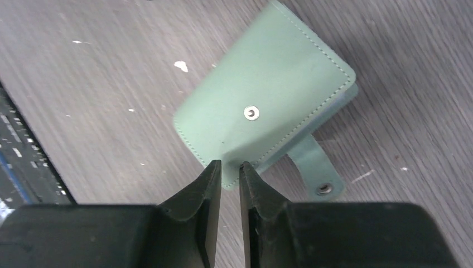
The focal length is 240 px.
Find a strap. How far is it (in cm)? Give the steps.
Position in the image: (322, 180)
Edge pixels: (303, 178), (329, 161)
Size in the image = √((329 - 303)² + (178 - 161)²) = 31 px
Real size ≈ 2.0 cm
Distance from the camera = focal length × real size / size in the image = 240 × 2.0 / 31 = 15.5 cm
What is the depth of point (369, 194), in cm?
16.4
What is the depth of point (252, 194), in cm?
9.1
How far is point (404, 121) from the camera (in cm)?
14.8
